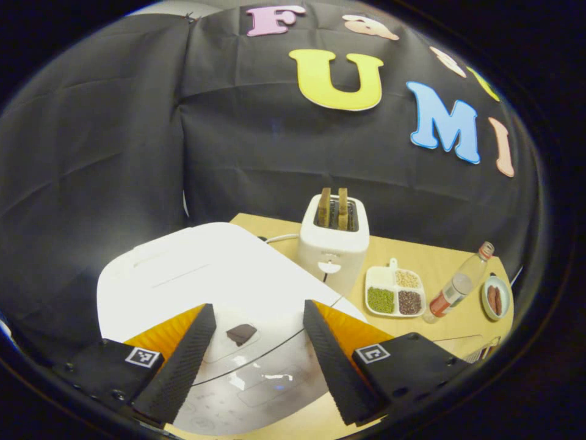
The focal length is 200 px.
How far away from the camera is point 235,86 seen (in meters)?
0.596

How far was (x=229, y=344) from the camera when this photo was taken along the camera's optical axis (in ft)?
0.408

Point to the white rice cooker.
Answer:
(196, 275)

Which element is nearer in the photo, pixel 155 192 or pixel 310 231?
pixel 310 231

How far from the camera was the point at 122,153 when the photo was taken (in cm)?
50.3

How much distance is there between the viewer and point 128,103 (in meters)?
0.432

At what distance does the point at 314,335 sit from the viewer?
0.116m

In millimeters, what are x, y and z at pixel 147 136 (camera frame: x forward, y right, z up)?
(586, -597, 418)

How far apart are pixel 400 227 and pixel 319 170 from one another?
0.425m

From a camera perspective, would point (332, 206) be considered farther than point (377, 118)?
No

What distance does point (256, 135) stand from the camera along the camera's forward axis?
0.687 m

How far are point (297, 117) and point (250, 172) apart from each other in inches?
12.54

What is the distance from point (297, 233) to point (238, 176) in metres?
0.373

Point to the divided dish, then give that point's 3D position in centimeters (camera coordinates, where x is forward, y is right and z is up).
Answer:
[406, 278], at (43.6, 31.1, -17.1)

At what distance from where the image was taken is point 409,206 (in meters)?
0.676

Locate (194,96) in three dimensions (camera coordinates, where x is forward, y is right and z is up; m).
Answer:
(0.638, -0.414, 0.651)

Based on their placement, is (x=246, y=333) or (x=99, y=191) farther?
(x=99, y=191)

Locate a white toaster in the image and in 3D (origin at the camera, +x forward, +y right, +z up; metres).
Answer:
[333, 244], at (0.347, 0.075, -0.050)

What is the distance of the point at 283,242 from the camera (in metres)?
0.649

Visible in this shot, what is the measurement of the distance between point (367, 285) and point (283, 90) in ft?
2.514
